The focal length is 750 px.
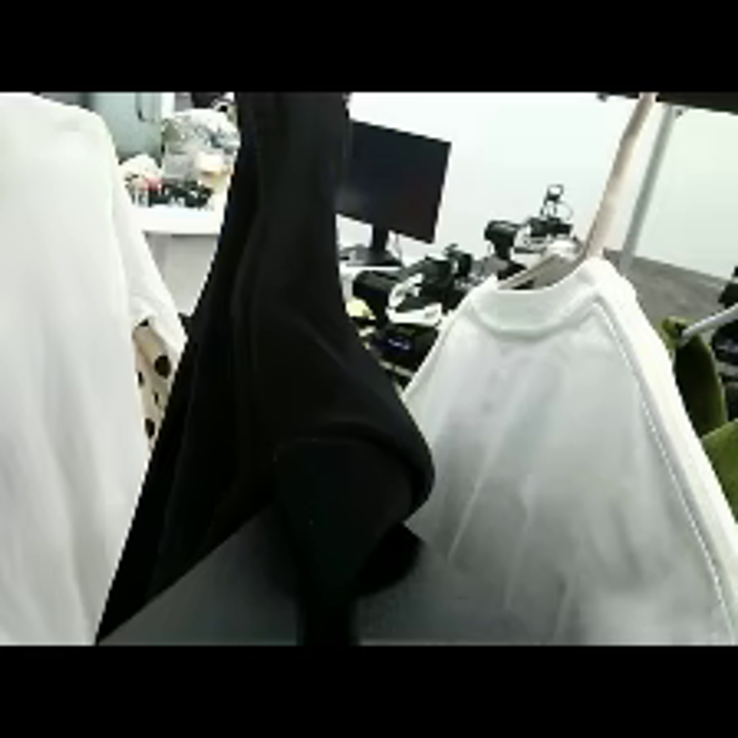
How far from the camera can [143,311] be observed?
85.9 cm
